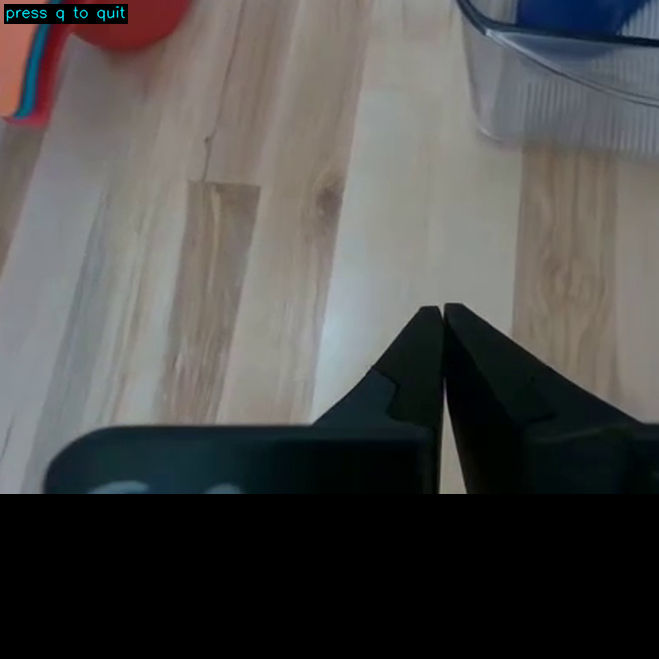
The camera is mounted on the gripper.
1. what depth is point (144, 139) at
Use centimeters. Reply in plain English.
About 28.6 centimeters.
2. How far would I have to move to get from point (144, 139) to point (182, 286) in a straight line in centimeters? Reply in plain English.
Just about 8.8 centimeters.
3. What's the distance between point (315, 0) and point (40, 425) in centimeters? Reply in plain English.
I'd say 26.4 centimeters.
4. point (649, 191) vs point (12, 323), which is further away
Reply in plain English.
Point (12, 323), it's more distant.
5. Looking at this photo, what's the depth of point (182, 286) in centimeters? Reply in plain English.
Close to 25.9 centimeters.
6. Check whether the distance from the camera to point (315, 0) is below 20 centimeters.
No
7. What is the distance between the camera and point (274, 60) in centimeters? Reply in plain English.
Close to 28.1 centimeters.
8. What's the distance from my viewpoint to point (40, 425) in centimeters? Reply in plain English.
About 25.7 centimeters from the camera.
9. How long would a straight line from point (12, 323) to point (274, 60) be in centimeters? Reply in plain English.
Approximately 19.3 centimeters.
